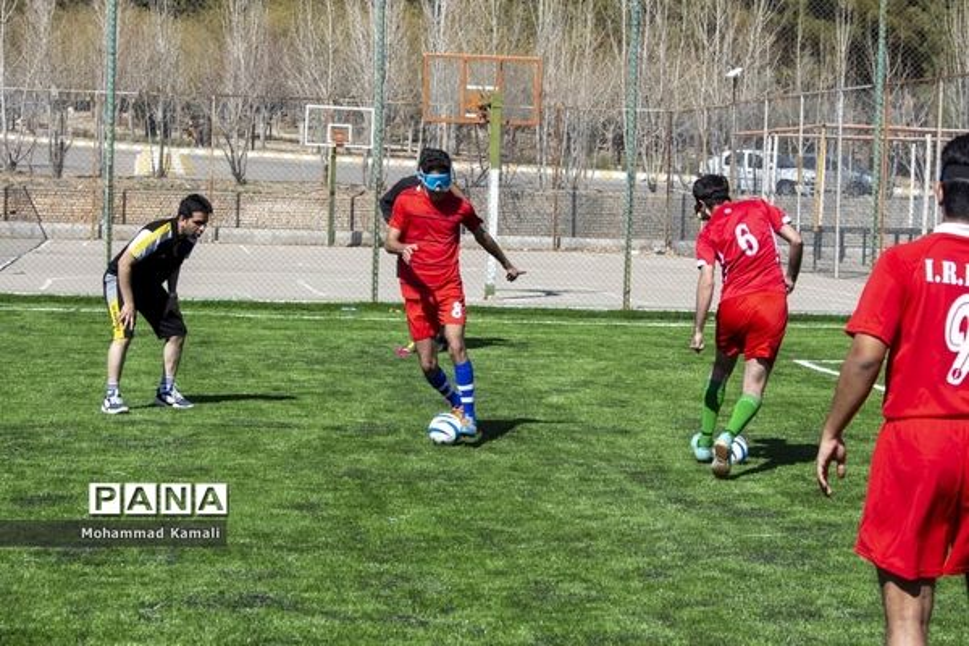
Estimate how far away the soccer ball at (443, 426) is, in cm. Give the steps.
Edges: (427, 428), (460, 428)
Actual span ≈ 21.8 cm
Apparent span = 460 - 427 = 33 px
Focal length ≈ 1850 px
Distance from the camera = focal length · actual span / apparent span = 1850 · 21.8 / 33 = 1222.1 cm
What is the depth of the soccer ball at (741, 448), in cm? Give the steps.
Edges: (740, 434), (739, 464)
Actual span ≈ 18.4 cm
Apparent span = √((740 - 739)² + (464 - 434)²) = 30 px
Distance from the camera = focal length · actual span / apparent span = 1850 · 18.4 / 30 = 1134.7 cm
